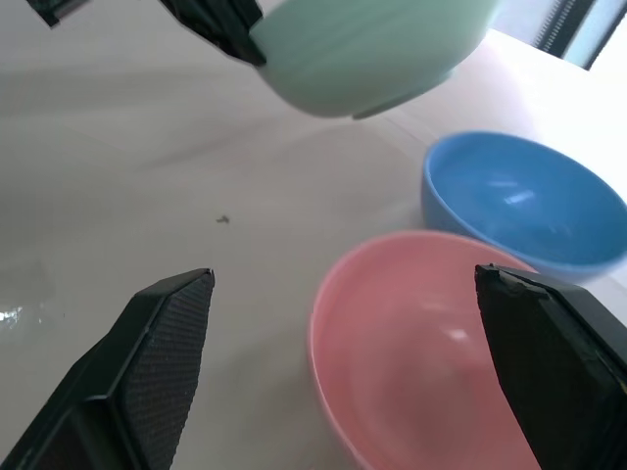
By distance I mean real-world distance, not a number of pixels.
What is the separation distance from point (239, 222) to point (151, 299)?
191 millimetres

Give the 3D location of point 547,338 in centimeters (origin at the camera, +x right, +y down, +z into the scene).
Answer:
(4.3, 1.9, 6.8)

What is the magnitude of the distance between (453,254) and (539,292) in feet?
0.44

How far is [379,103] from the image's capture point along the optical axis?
19.1 centimetres

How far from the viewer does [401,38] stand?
159 mm

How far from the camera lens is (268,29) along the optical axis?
0.561 feet

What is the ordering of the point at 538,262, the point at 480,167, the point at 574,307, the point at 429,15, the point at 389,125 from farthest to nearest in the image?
the point at 389,125 → the point at 480,167 → the point at 538,262 → the point at 429,15 → the point at 574,307

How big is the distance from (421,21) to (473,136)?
15.2cm

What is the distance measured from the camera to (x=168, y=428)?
70 millimetres

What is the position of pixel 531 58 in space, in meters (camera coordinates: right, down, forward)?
(0.337, -0.268, 0.577)

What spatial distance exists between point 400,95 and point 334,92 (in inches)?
1.28

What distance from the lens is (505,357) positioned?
0.08m

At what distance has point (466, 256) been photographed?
203mm

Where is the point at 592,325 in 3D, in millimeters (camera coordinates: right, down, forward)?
(47, 15, 63)

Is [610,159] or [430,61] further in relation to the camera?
[610,159]

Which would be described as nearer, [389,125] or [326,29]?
[326,29]

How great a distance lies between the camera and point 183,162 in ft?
0.98

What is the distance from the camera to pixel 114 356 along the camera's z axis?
2.43 inches

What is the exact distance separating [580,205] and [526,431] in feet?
0.81

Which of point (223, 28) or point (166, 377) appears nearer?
point (166, 377)

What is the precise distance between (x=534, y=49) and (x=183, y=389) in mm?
739

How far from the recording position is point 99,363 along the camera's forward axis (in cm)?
6.1

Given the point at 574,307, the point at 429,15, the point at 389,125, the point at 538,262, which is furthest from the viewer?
the point at 389,125
